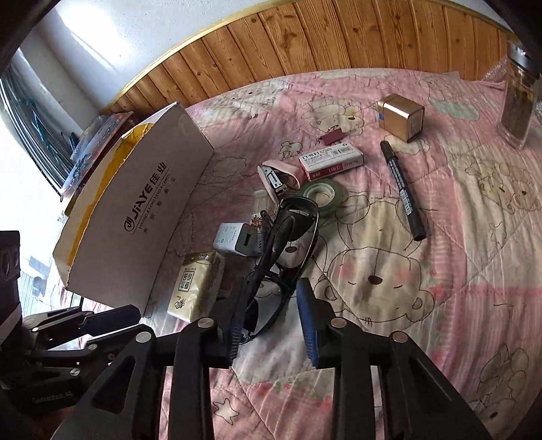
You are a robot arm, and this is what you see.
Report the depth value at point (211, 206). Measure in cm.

~26.6 centimeters

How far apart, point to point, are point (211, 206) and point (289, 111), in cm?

~20.9 centimeters

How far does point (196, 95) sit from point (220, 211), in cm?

~59.4 centimeters

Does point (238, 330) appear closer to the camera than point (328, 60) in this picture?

Yes

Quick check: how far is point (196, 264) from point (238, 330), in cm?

~12.6 centimeters

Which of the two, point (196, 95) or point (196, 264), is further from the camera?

Point (196, 95)

